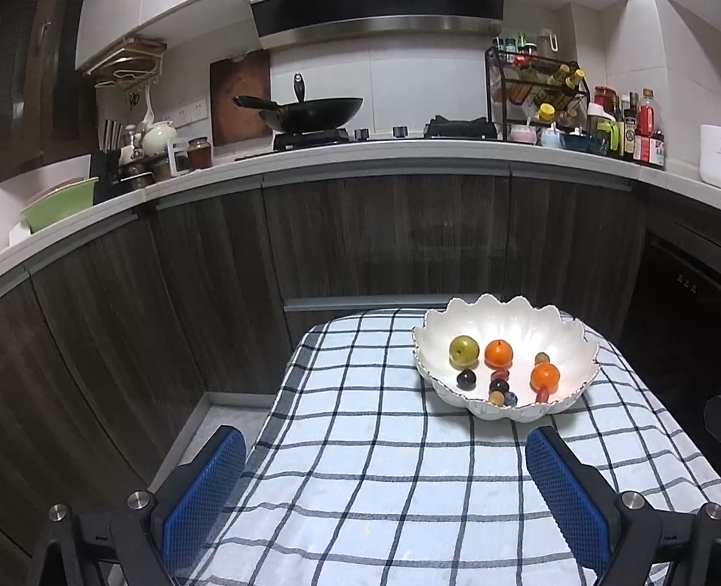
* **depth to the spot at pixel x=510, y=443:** 14 in.
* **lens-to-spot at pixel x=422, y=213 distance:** 31 in.
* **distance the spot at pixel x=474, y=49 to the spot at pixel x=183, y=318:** 56 in.
